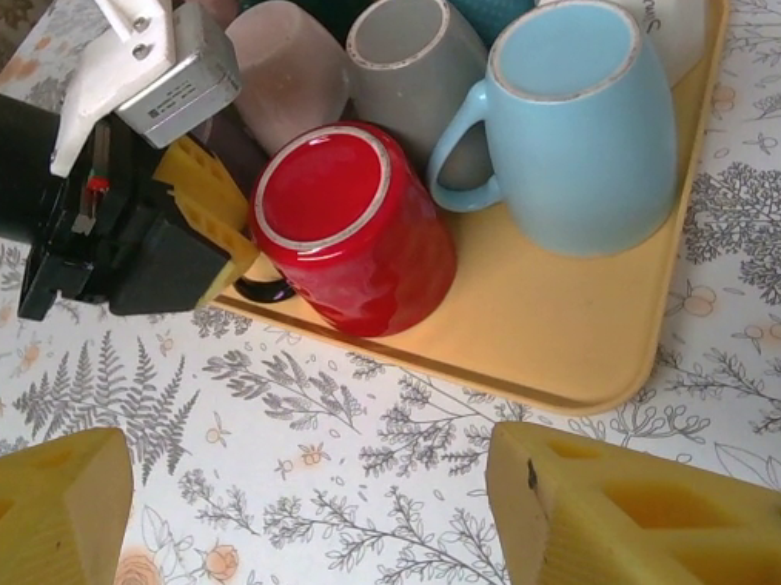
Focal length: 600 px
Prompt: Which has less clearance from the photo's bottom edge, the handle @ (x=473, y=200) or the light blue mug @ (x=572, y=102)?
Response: The handle.

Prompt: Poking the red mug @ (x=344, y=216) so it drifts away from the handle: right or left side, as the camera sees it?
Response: Right.

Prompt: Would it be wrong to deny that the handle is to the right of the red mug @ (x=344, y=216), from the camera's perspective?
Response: Yes.

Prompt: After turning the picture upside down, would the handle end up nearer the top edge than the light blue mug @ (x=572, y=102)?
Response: Yes.

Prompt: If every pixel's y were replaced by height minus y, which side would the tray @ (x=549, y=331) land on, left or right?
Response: Right.

